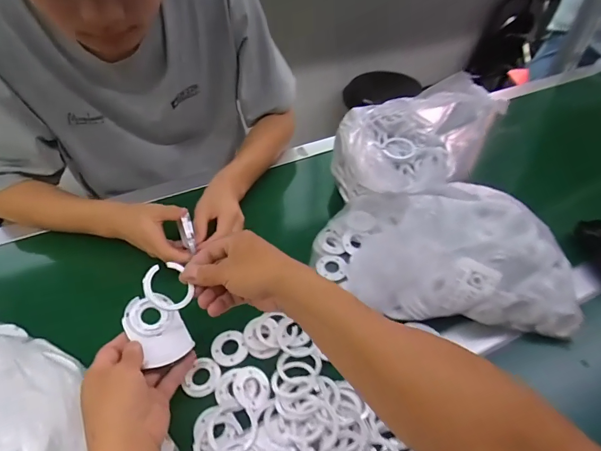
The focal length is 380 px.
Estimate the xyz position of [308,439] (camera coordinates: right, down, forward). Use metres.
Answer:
(0.008, 0.215, 0.387)

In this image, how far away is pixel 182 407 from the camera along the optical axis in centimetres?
42.7

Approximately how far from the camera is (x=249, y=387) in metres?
0.436

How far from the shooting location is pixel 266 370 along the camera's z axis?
461 mm

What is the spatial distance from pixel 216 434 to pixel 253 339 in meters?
0.110

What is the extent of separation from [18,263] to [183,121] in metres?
1.363

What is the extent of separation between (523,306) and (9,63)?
2.332 feet

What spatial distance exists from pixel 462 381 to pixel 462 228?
0.257m

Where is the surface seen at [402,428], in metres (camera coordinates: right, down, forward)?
(0.077, 0.154, 0.293)

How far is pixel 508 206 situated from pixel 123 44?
0.502 m

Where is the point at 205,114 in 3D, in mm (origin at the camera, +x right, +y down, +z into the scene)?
(-166, -193, 669)

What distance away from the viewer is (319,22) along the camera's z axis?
6.646 feet

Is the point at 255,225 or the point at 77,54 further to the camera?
the point at 255,225

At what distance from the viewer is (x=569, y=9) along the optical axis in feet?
3.996

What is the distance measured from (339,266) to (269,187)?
1.873 ft

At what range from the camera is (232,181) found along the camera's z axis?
1.943 ft

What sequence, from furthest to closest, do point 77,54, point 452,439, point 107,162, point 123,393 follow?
point 107,162, point 77,54, point 123,393, point 452,439

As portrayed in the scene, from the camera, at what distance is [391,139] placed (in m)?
0.602

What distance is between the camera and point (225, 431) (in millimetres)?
409

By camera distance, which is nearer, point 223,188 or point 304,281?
point 304,281

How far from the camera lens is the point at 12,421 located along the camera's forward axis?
374 millimetres

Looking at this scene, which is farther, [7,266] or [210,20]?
[7,266]

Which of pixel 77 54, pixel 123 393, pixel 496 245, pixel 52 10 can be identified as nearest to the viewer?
pixel 123 393
